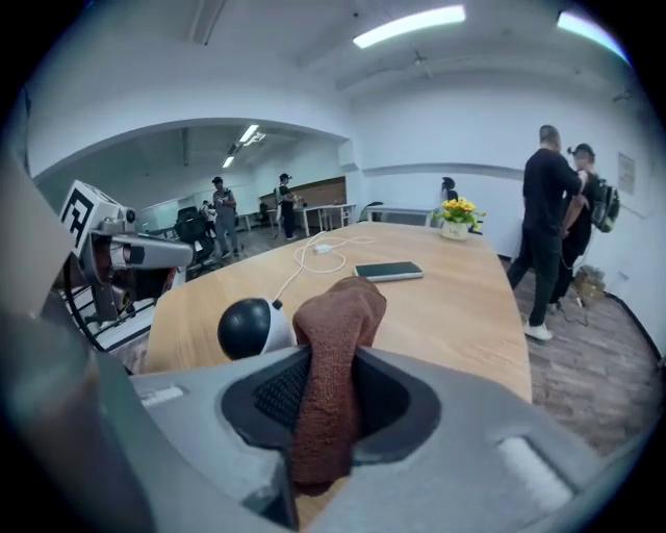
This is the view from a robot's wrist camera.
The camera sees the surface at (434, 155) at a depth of 201 centimeters.
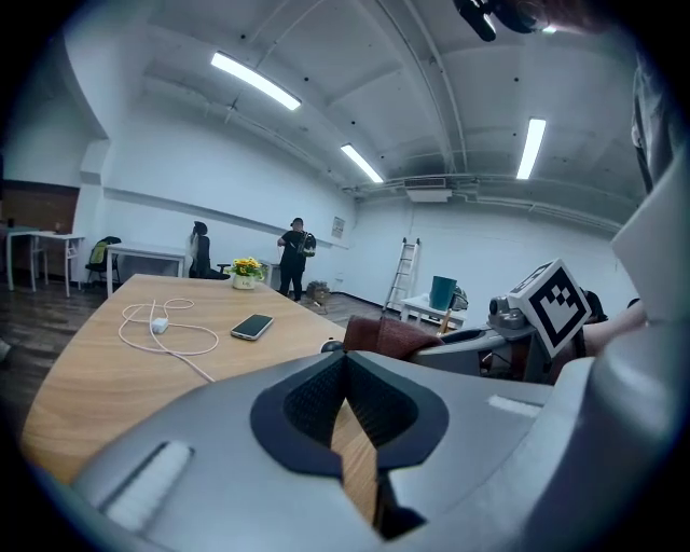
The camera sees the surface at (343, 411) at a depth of 23 centimeters.
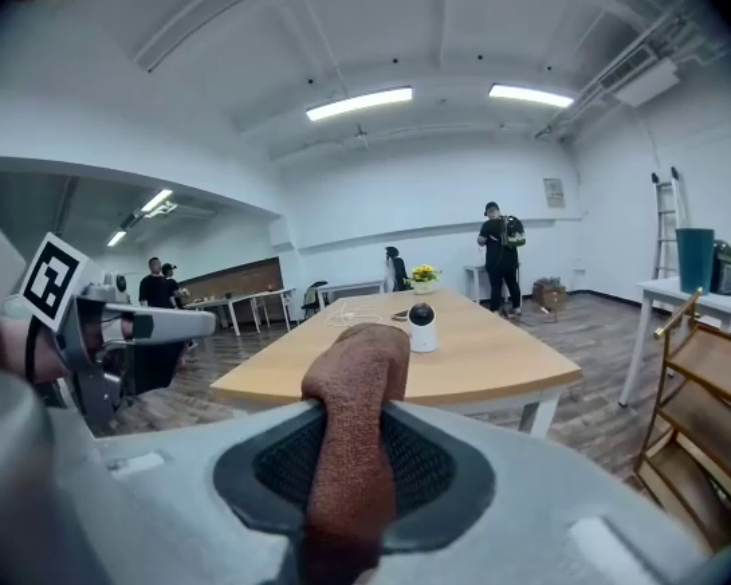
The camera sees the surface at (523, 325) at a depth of 219 centimeters.
